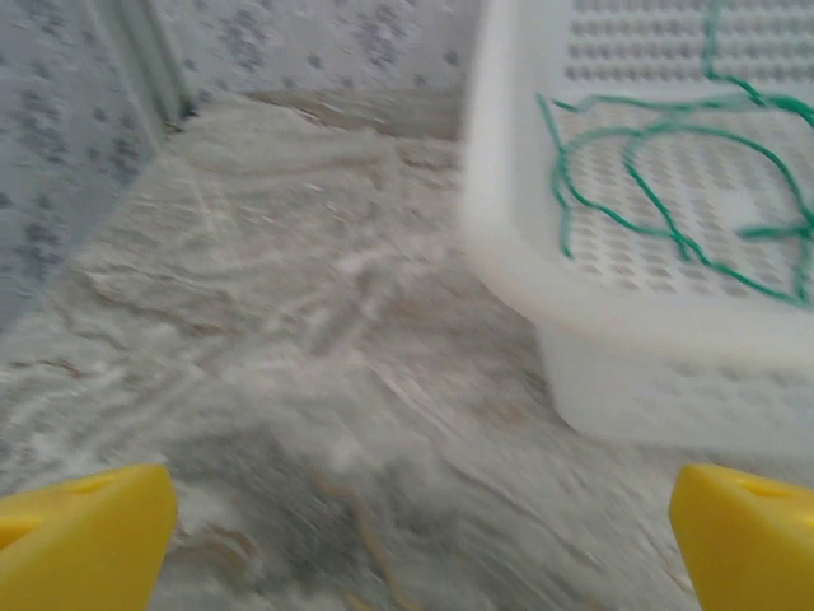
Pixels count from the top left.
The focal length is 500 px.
The forward offset of the white basket at (665, 353) from the gripper's fingertips along the tool axis is 18mm.
With respect to the gripper tips, the lateral displacement of the wallpaper at (74, 145) is 254mm to the left.
Along the gripper's pointing direction, the wallpaper at (74, 145) lies ahead of the fingertips by 307mm.
Relative to my fingers, the white basket at (665, 353) is on my right.
As shown by the wrist cam, the gripper reaches the wallpaper at (74, 145) in aim by moving up.
